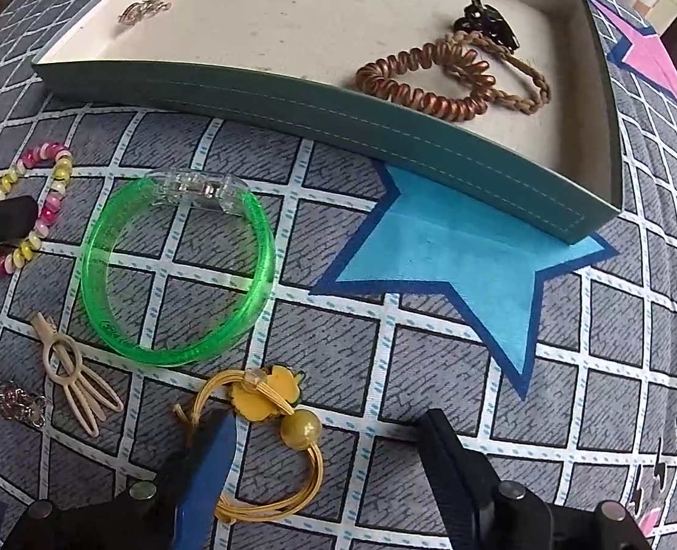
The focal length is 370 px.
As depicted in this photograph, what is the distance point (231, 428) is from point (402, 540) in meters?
0.073

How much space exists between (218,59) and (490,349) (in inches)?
7.23

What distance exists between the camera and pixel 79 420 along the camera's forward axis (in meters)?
0.111

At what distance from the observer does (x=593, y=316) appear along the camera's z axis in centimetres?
13.4

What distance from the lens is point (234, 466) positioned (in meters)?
0.112

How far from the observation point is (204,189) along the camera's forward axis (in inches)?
5.02

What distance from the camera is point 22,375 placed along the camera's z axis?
11.6 centimetres

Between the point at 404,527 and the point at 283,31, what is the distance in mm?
234

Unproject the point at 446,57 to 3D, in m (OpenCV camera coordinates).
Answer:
(0.048, -0.098, 0.141)

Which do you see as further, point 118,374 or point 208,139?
point 208,139

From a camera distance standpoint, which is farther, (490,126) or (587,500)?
(490,126)

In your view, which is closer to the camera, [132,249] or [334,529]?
[334,529]

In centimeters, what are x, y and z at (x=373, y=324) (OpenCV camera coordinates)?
(1.2, 1.7, 12.9)

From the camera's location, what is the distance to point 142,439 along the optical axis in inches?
4.45

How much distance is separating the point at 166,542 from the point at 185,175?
0.119 meters

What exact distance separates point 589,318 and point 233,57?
20.6cm

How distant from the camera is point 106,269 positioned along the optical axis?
0.427 feet

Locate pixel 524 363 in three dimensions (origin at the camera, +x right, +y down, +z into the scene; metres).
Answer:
(0.071, 0.032, 0.126)

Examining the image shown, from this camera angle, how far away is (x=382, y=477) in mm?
113

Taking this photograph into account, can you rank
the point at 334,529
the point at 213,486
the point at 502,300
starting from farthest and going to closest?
1. the point at 502,300
2. the point at 334,529
3. the point at 213,486

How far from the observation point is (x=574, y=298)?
0.444 ft

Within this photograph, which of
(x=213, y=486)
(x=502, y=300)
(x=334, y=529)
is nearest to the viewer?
(x=213, y=486)

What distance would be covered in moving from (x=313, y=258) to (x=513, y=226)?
0.273 ft
